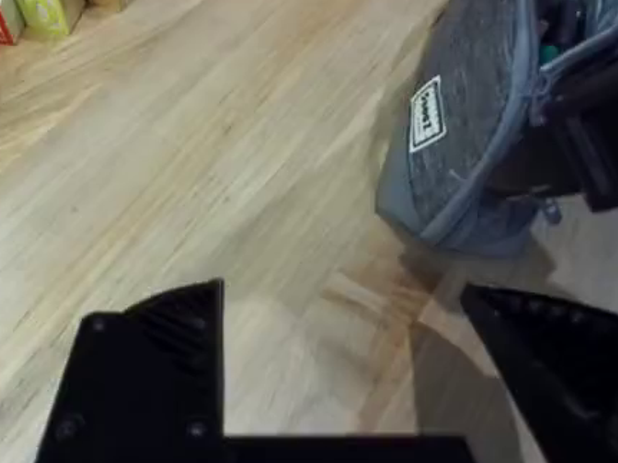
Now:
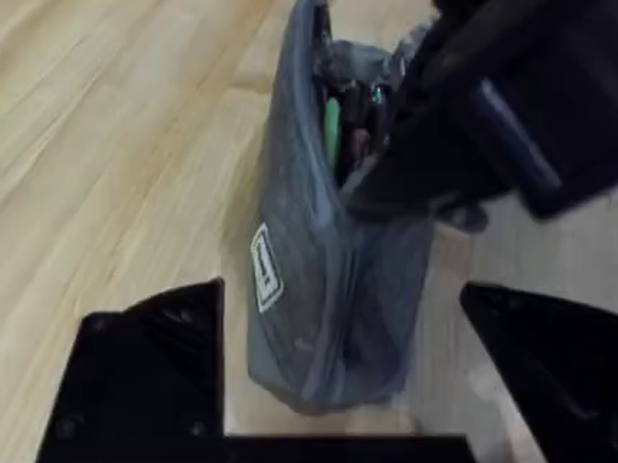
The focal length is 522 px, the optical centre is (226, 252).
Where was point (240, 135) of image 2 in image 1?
[407, 11]
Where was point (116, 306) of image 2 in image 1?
[264, 125]
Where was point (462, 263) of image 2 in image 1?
hidden
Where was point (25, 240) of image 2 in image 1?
[193, 53]
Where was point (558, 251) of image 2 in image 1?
out of view
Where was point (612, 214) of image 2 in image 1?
out of view
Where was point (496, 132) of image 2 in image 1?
on the gripper
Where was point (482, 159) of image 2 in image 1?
on the gripper
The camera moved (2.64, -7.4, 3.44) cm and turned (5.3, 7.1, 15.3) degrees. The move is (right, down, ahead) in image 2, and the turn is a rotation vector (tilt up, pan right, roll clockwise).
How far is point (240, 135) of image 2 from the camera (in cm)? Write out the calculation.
Match in image 1: (407, 11)
Lens distortion: small
Corrected for the turn = (407, 11) rotated by (-5.3, -7.1, -15.3) degrees = (274, 44)
Disparity in y = 44 − 135 = -91 px
Pixels from centre = 44 − 252 = -208 px
Depth = (focal length × move down − pixels from centre × move ahead) ÷ disparity = (522 × (-7.4) − (-208) × 3.44) ÷ (-91) = (-3862.8 − (-715.52)) ÷ (-91) = -3147.28 ÷ (-91) = 34.6 cm
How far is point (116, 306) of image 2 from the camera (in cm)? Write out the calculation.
Match in image 1: (264, 125)
Lens distortion: small
Corrected for the turn = (264, 125) rotated by (-5.3, -7.1, -15.3) degrees = (172, 178)
Disparity in y = 178 − 306 = -128 px
Pixels from centre = 178 − 252 = -74 px
Depth = (focal length × move down − pixels from centre × move ahead) ÷ disparity = (522 × (-7.4) − (-74) × 3.44) ÷ (-128) = (-3862.8 − (-254.56)) ÷ (-128) = -3608.24 ÷ (-128) = 28.2 cm
